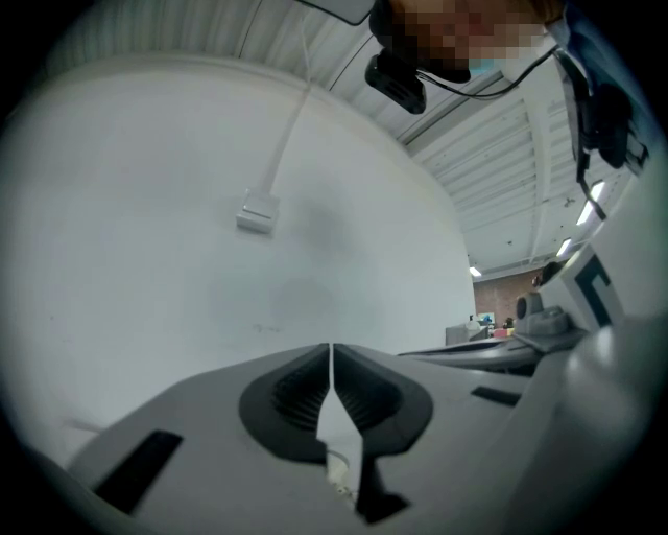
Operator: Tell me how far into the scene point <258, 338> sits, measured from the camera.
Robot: 30.2 cm
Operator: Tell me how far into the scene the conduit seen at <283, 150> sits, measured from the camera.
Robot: 45.7 cm
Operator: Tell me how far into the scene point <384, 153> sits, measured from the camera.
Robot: 90.2 cm
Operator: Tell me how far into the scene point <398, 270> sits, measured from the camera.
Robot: 61.7 cm
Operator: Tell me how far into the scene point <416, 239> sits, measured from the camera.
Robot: 78.7 cm
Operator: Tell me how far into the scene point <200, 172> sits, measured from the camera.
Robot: 30.1 cm
